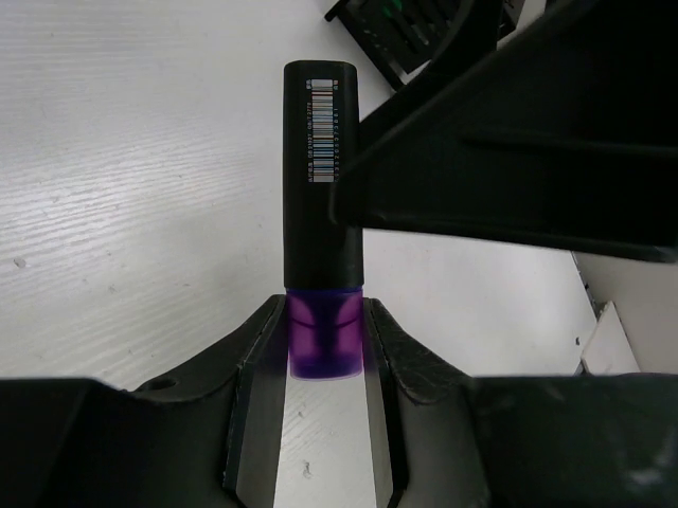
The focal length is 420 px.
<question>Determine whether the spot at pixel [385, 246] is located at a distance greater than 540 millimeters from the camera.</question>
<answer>no</answer>
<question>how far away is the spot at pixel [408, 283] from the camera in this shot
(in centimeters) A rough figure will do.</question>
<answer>approximately 37 centimeters</answer>
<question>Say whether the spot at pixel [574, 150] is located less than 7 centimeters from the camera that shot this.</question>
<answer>no</answer>
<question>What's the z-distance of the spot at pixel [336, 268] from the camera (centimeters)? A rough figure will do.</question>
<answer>approximately 14 centimeters</answer>
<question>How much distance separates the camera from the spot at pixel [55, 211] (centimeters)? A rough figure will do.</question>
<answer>approximately 21 centimeters</answer>
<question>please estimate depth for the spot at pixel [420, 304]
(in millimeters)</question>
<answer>approximately 378 millimeters</answer>
